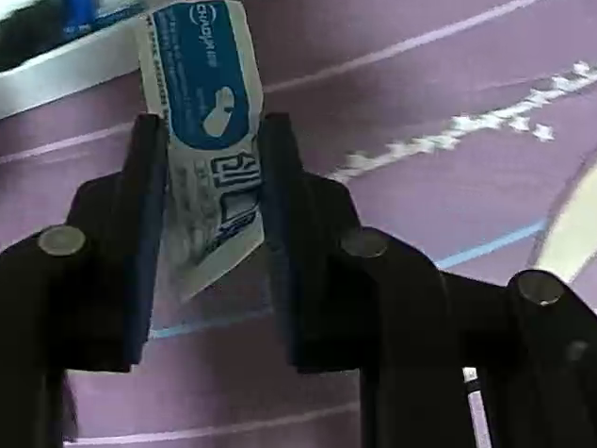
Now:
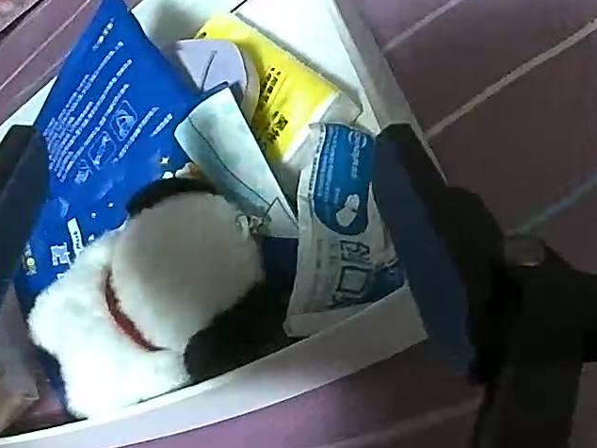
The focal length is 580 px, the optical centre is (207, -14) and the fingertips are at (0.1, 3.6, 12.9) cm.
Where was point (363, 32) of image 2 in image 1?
out of view
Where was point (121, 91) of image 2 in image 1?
out of view
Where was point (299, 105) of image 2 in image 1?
out of view
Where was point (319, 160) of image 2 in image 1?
out of view
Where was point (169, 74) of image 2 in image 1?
out of view
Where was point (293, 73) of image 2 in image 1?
out of view
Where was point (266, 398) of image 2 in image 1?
[43, 94]
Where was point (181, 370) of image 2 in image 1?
out of view
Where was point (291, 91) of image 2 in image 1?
out of view
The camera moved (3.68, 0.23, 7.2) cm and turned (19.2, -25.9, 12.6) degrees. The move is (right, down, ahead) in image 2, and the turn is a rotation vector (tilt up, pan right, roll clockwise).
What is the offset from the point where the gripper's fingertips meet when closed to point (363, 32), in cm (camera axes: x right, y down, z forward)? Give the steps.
Match in image 1: out of view, so can't triangulate
Depth: about 20.5 cm
Right of the camera: about 5.7 cm
Down from the camera: about 1.7 cm
Offset = (right, down, depth) - fingertips = (5.7, 1.7, 20.5) - (0.1, 3.6, 12.9) = (5.6, -1.9, 7.6) cm
Between the fingers? no
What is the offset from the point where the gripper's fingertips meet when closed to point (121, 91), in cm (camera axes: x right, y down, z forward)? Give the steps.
Match in image 1: out of view, so can't triangulate
Depth: about 22.6 cm
Right of the camera = (x - centre x) * depth / focal length = (121 - 207) * 22.6 / 580 = -3.4 cm
Down from the camera = (y - centre y) * depth / focal length = (91 - (-14)) * 22.6 / 580 = 4.1 cm
Offset = (right, down, depth) - fingertips = (-3.4, 4.1, 22.6) - (0.1, 3.6, 12.9) = (-3.5, 0.5, 9.7) cm
Between the fingers? no
